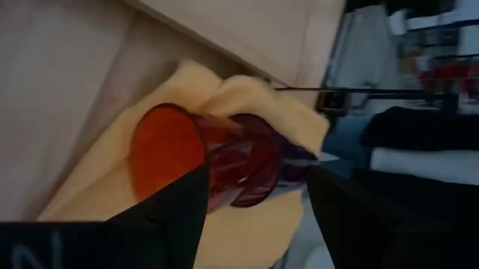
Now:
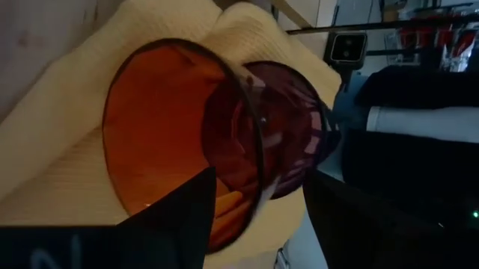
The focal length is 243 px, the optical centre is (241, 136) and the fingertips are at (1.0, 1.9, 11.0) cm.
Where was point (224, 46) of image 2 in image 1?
[220, 104]
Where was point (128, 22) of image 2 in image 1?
[162, 92]
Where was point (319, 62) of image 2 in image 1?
[308, 110]
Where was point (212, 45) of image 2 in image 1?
[210, 104]
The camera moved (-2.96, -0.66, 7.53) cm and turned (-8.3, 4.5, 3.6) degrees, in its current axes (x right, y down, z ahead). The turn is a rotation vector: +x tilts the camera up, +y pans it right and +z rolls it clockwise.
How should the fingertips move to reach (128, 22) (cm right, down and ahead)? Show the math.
In image 1: (162, 92)
Lens distortion: small
Without the rotation = (162, 92) rotated by (8.3, -4.5, -3.6) degrees = (133, 59)
Disparity in y = 59 − 22 = 37 px
Pixels from centre = 59 − 136 = -77 px
Depth = (focal length × move down − pixels from centre × move ahead) ÷ disparity = (243 × (-0.66) − (-77) × 7.53) ÷ 37 = (-160.38 − (-579.81)) ÷ 37 = 419.43 ÷ 37 = 11.3 cm
Right of the camera ≈ -5.4 cm
Down from the camera ≈ -5.5 cm
From the fingertips = (right, down, depth) − fingertips = (-5.4, -5.5, 11.3) − (1.0, 1.9, 11.0) = (-6.4, -7.4, 0.3) cm
Would the fingertips close on that exact spot? no
